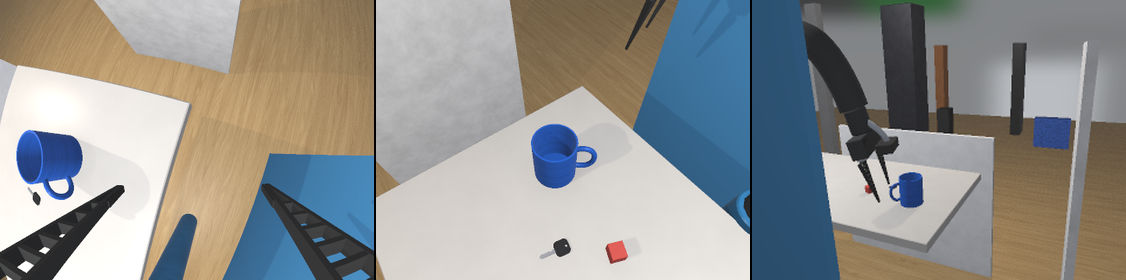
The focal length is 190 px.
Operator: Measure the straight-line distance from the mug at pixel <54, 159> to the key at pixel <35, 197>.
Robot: 19.3 cm or so.
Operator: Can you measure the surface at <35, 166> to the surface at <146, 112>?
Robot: approx 22.4 cm
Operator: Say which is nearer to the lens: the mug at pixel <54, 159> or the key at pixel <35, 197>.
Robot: The nearer one is the mug.
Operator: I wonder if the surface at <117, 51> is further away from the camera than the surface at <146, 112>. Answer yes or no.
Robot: Yes.
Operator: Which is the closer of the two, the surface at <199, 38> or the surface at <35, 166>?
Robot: The surface at <35, 166> is closest.
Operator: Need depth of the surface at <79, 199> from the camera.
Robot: 30.4 cm or so.
